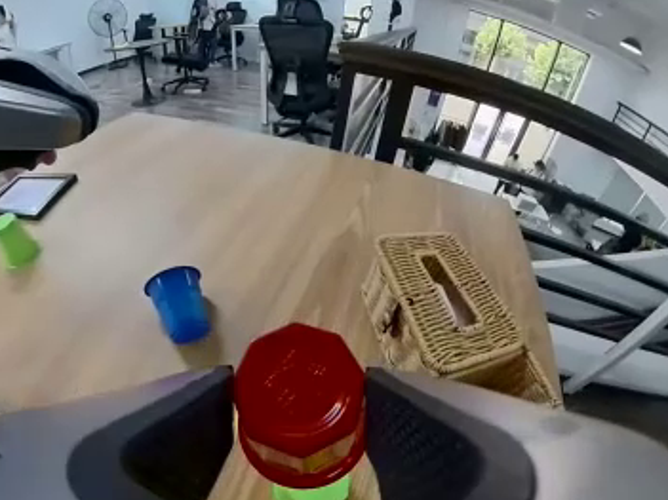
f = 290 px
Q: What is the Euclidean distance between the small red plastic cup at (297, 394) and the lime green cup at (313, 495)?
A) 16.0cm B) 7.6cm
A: A
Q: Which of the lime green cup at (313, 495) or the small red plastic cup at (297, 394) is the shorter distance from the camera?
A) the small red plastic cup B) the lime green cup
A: A
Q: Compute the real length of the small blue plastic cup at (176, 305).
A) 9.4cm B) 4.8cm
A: A
